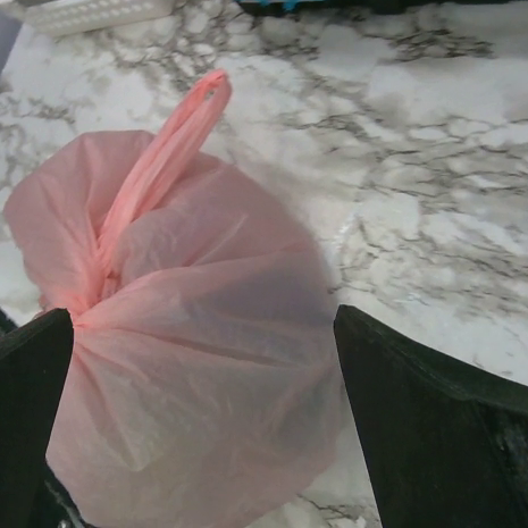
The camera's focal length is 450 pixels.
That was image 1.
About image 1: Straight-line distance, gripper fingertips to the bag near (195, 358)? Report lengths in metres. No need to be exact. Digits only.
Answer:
0.09
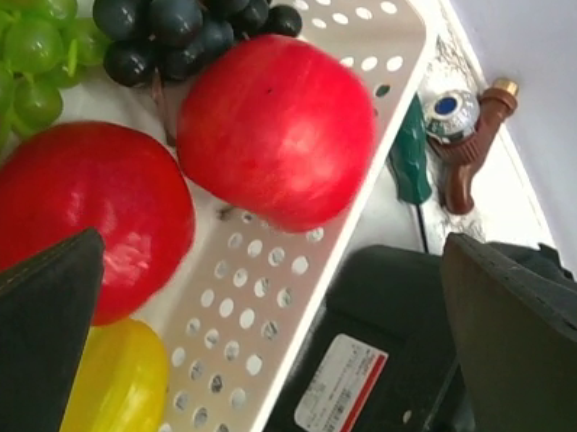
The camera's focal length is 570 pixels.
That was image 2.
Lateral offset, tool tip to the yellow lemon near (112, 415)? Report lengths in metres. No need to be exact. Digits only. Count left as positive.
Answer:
0.06
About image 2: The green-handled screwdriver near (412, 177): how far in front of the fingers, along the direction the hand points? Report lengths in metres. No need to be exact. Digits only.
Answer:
0.16
